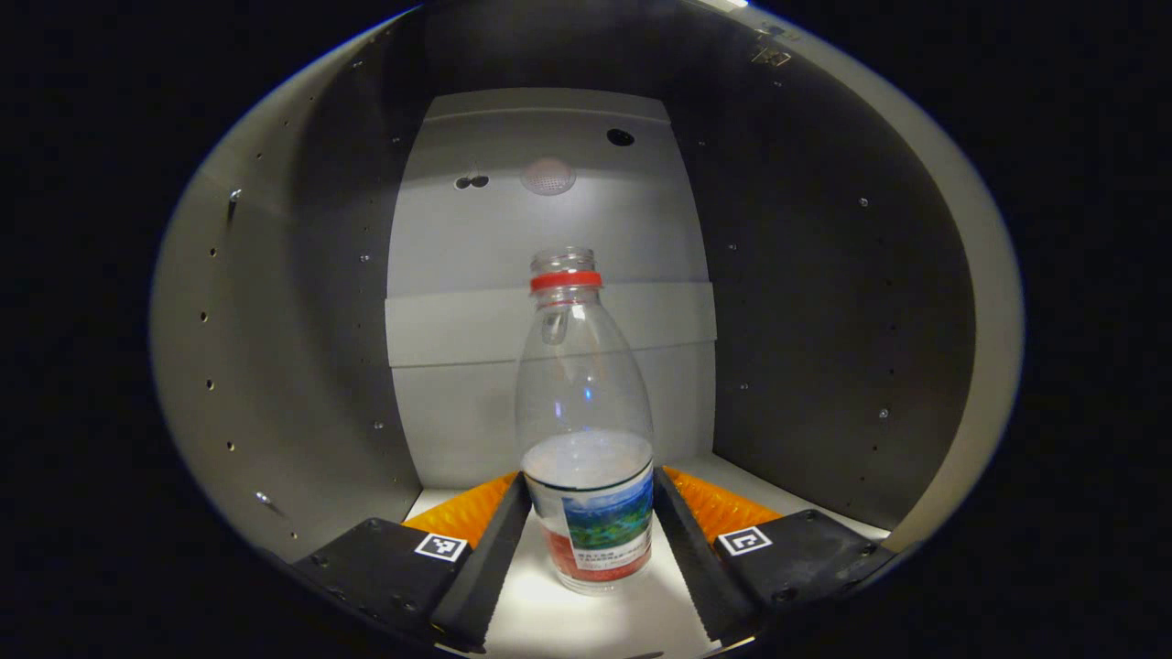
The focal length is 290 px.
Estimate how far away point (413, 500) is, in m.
0.222
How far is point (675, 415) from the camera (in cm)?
31.8
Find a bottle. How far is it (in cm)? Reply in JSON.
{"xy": [583, 410], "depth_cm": 11.1}
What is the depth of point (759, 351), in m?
0.253
